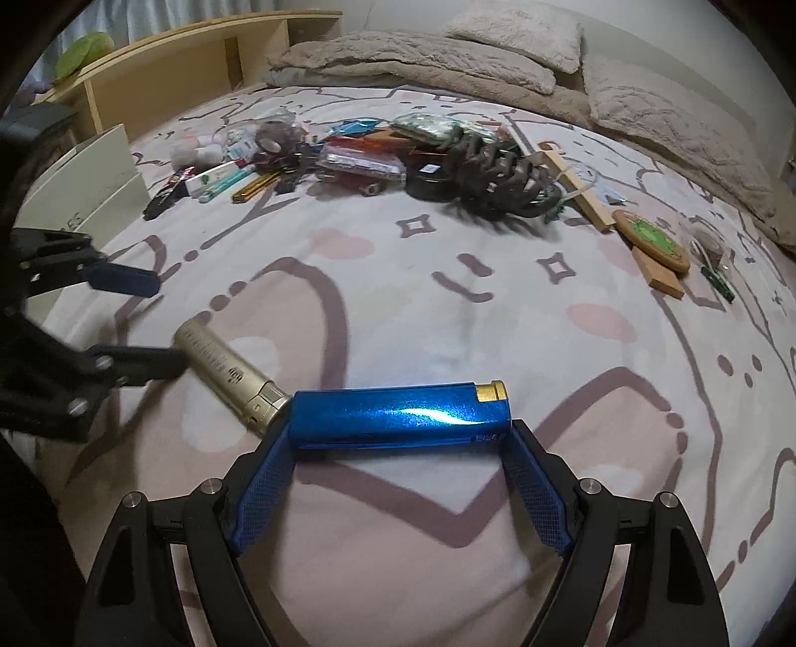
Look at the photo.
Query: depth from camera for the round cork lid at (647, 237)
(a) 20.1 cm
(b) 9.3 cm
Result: a
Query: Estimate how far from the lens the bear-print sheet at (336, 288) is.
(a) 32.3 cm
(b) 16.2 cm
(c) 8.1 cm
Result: b
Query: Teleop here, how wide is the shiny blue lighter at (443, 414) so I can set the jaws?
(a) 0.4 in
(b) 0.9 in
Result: b
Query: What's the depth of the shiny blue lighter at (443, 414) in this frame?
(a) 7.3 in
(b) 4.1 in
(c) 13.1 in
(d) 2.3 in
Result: b
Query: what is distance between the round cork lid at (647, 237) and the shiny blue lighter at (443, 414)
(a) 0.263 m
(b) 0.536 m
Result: a
